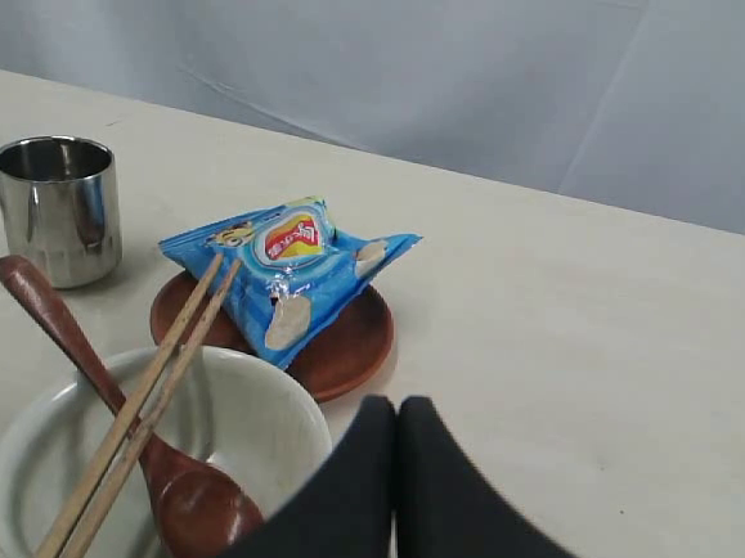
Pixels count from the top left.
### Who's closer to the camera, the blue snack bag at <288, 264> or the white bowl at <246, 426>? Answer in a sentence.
Depth-wise, of the blue snack bag at <288, 264> and the white bowl at <246, 426>, the nearer is the white bowl.

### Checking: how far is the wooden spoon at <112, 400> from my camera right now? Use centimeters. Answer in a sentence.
The depth of the wooden spoon at <112, 400> is 26.6 centimeters.

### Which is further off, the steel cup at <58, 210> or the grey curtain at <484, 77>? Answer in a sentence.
In terms of distance to the camera, between the steel cup at <58, 210> and the grey curtain at <484, 77> the larger belongs to the grey curtain.

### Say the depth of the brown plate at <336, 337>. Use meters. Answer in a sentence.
The range from the camera to the brown plate at <336, 337> is 0.409 meters.

